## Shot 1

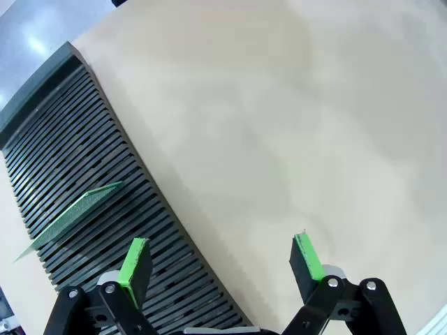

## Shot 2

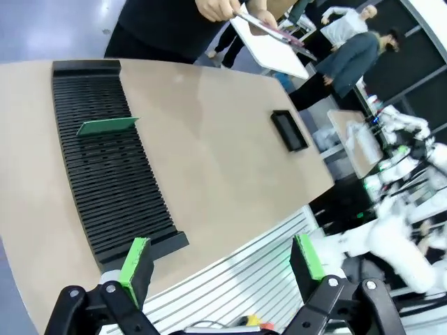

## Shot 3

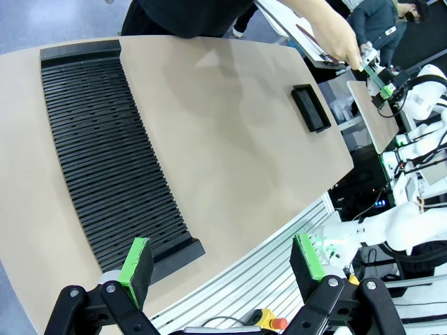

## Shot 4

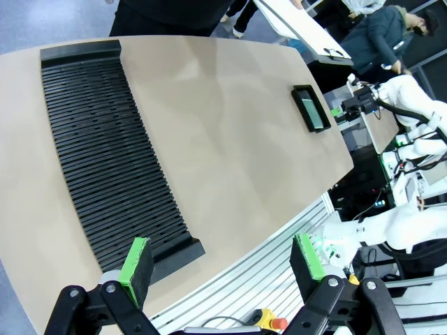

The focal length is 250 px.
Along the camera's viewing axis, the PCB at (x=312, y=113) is 90.2 cm out.
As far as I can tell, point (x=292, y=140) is 78.8 cm from the camera.
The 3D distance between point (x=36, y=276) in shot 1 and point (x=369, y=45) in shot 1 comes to 52.5 cm.
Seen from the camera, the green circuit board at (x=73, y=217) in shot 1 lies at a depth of 23.0 cm.
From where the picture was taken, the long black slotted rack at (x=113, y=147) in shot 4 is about 43.1 cm away.
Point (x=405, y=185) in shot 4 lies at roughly 193.1 cm from the camera.
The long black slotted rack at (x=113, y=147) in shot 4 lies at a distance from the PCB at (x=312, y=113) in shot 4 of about 73.8 cm.
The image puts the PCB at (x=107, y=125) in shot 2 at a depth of 47.3 cm.
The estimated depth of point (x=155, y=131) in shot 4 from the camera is 51.6 cm.
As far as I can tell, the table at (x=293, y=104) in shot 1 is 25.3 cm from the camera.
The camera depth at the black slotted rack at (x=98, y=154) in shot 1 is 24.4 cm.
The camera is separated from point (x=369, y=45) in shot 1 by 25.2 cm.
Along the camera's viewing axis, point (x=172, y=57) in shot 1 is 27.3 cm out.
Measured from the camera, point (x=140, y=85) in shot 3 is 52.3 cm away.
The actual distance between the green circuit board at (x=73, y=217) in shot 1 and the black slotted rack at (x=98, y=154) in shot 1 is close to 7.2 cm.
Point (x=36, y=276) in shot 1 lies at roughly 25.4 cm from the camera.
